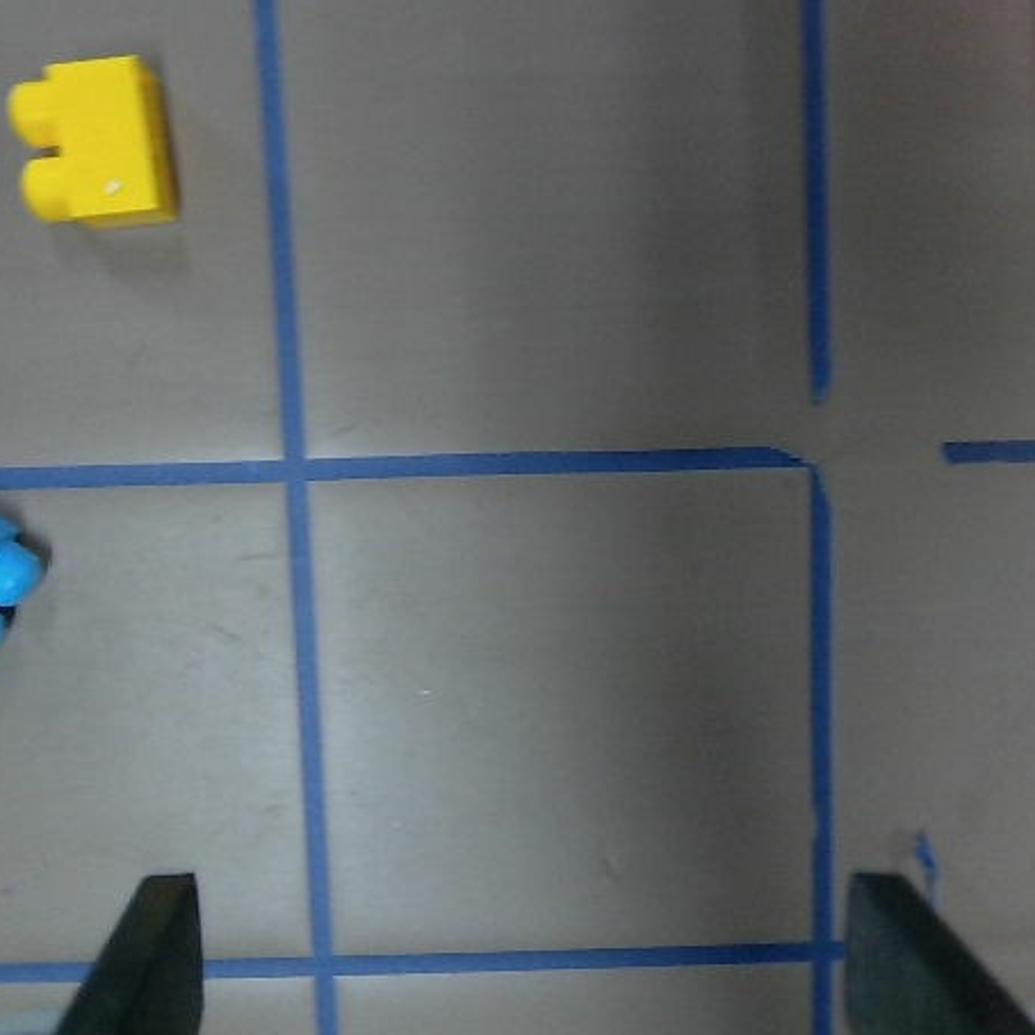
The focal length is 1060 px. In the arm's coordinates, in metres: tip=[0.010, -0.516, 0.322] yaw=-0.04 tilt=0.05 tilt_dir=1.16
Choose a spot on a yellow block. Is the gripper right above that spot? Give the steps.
Yellow block: at (94, 112)
Going straight down, the gripper lands at: (467, 591)
Gap right in the picture: about -0.151 m
Gap up in the picture: about 0.205 m
Picture right, in the arm's axes = (cos(yaw), sin(yaw)) = (cos(-0.04), sin(-0.04)) = (0.999, -0.040)
Picture up, in the arm's axes = (-sin(yaw), cos(yaw)) = (0.040, 0.999)
Move = gap right * picture right + gap up * picture up = -0.151 * (0.999, -0.040) + 0.205 * (0.040, 0.999) = (-0.143, 0.211) m
Target = tip + move = (0.010, -0.516) + (-0.143, 0.211) = (-0.133, -0.305) m
Length of the move = sqrt((-0.143)^2 + 0.211^2) = 0.255 m
Lined up (within 0.02 m)? 0.255 >= 0.02, so no
